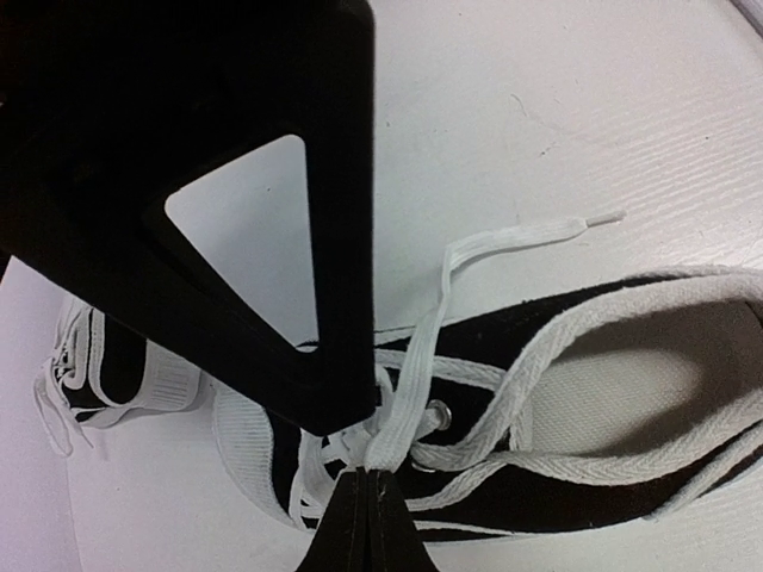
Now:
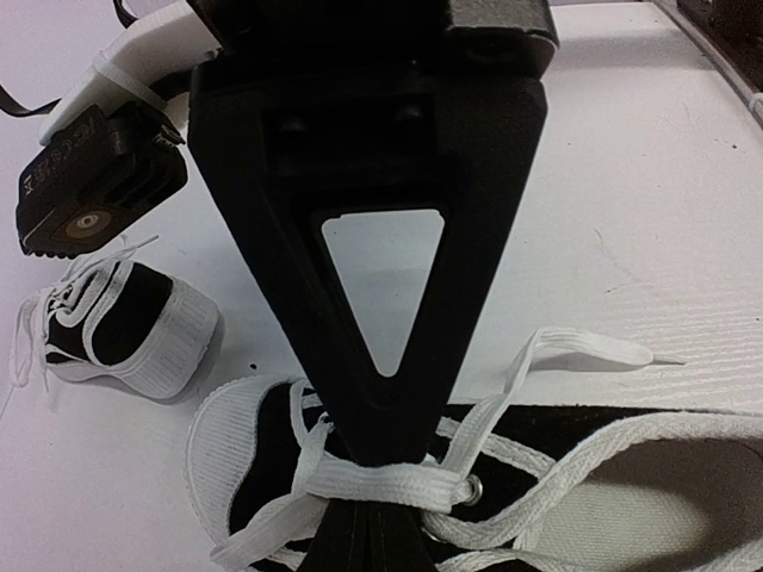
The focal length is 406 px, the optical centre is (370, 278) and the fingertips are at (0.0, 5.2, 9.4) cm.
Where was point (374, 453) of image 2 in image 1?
[329, 423]
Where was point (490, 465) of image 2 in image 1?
[450, 388]
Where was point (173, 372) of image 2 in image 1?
[182, 382]
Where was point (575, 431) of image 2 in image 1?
[518, 336]
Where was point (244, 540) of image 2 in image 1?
[294, 508]
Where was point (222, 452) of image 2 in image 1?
[245, 440]
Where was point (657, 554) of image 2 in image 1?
[657, 412]
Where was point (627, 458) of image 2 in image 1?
[586, 342]
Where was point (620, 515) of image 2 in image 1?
[609, 383]
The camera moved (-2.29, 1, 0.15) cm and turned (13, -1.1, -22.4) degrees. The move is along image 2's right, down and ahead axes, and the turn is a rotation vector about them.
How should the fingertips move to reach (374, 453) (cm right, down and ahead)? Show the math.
Same point in image 1: (329, 423)
Lens distortion: small
With the camera's turn undone = (329, 423) rotated by (-13, 1.1, 22.4) degrees = (256, 505)
Shift in x = 256 − 374 = -118 px
Pixels from centre = 256 − 370 = -114 px
Depth = (focal length × move right − pixels from centre × move ahead) ÷ shift = (406 × (-2.29) − (-114) × 0.15) ÷ (-118) = (-929.74 − (-17.1)) ÷ (-118) = -912.64 ÷ (-118) = 7.7 cm
Right of the camera ≈ 0.1 cm
Down from the camera ≈ 3.5 cm
From the fingertips = (right, down, depth) − fingertips = (0.1, 3.5, 7.7) − (0.0, 5.2, 9.4) = (0.1, -1.7, -1.7) cm
Between the fingers? no
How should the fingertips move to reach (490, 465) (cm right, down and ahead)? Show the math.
Same point in image 1: (450, 388)
Lens distortion: too large to triangulate
Estimated depth ≈ 8.8 cm
Right of the camera ≈ 2.9 cm
Down from the camera ≈ 4.5 cm
From the fingertips = (right, down, depth) − fingertips = (2.9, 4.5, 8.8) − (0.0, 5.2, 9.4) = (2.9, -0.7, -0.6) cm
Between the fingers? maybe
